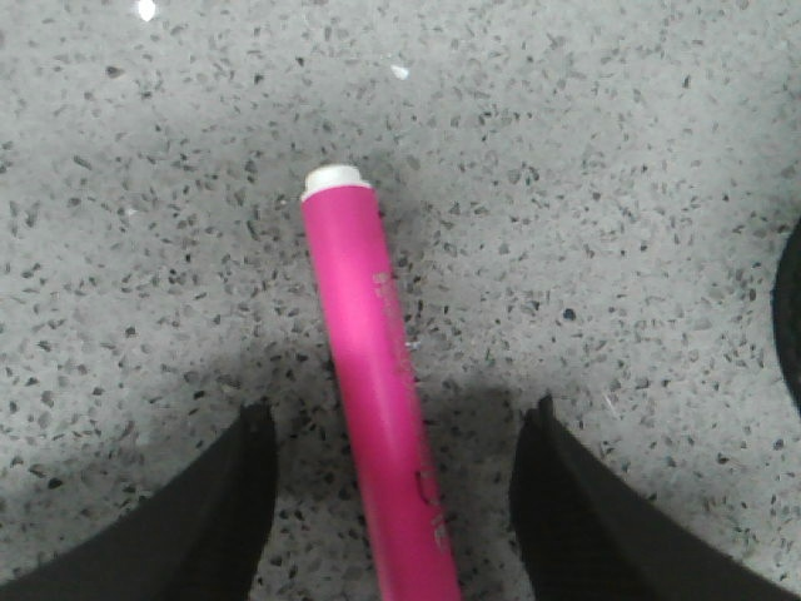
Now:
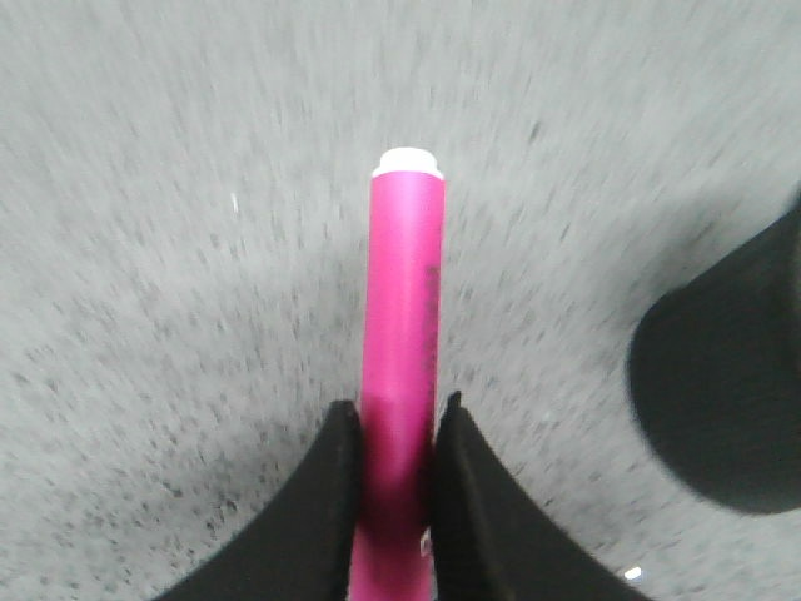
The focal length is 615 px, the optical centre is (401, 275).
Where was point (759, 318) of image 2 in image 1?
out of view
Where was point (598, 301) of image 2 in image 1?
[740, 199]
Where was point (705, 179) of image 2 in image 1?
out of view
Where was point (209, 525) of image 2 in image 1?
hidden
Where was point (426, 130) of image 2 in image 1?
out of view
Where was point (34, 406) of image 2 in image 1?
out of view
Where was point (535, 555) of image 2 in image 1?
on the gripper
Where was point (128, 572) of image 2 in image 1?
out of view
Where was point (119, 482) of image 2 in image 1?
out of view
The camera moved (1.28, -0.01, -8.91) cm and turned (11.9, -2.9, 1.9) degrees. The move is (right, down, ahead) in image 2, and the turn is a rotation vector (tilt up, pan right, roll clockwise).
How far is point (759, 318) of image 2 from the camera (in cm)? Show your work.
In image 1: out of view, so can't triangulate
Estimated depth ≈ 14.9 cm
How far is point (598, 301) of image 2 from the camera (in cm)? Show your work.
In image 1: (740, 199)
Lens distortion: small
Without the rotation = (740, 199) rotated by (-11.9, 2.9, -1.9) degrees = (779, 315)
Parallax in x = 779 - 598 = 181 px
Pixels from centre = 779 - 401 = 378 px
Depth = (focal length · move right - pixels from centre · move ahead) / parallax = (615 · 1.28 - 378 · (-8.91)) / 181 = (787.2 - (-3367.98)) / 181 = 4155.18 / 181 = 23.0 cm
